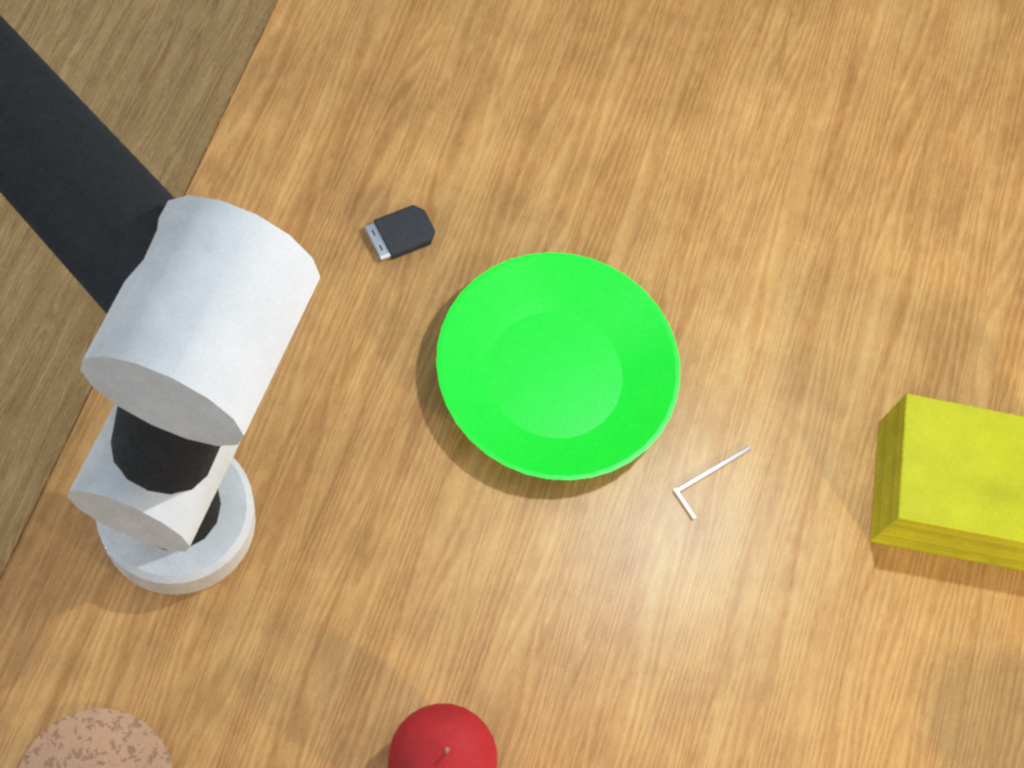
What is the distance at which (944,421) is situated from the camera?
101.7 centimetres

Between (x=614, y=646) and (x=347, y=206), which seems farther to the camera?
(x=347, y=206)

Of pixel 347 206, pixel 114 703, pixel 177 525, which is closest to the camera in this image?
pixel 177 525

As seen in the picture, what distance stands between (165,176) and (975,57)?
1214 mm

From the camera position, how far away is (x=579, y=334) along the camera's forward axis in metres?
1.07

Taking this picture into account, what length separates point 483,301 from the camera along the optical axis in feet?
3.47

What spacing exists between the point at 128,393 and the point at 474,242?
47.4 cm

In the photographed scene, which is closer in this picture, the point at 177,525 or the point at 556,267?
the point at 177,525

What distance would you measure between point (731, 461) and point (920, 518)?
0.435 ft

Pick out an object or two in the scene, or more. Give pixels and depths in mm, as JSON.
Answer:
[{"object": "hex key", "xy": [704, 475], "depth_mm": 1042}, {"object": "plate", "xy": [558, 366], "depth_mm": 1059}]

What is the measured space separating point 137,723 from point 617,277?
433 mm

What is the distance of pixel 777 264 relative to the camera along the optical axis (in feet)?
3.65

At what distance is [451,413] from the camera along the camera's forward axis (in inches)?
39.97

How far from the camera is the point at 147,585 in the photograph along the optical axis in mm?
959

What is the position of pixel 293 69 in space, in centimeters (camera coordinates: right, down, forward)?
(-16.0, -23.1, 112.7)

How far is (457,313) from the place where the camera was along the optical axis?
1.04m

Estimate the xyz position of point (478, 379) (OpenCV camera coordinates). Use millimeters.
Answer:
(-23, -3, 1045)

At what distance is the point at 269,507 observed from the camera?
3.291 feet
